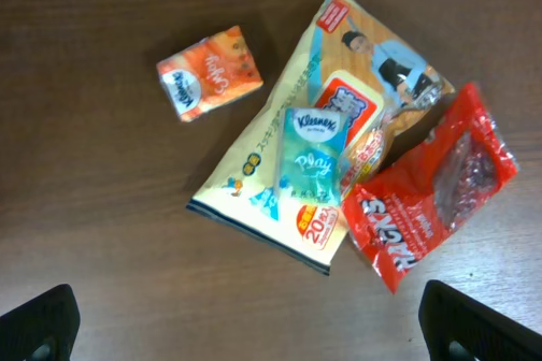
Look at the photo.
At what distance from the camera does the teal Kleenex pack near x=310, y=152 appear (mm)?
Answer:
It's about 266 millimeters away.
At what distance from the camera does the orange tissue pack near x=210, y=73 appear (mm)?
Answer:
It's about 282 millimeters away.
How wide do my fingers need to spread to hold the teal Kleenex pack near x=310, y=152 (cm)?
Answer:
5 centimeters or so.
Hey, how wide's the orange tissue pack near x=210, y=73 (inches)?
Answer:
3 inches wide.
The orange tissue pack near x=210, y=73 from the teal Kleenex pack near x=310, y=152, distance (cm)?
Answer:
Approximately 10 centimeters.
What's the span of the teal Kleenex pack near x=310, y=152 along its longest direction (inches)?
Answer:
My estimate is 3 inches.
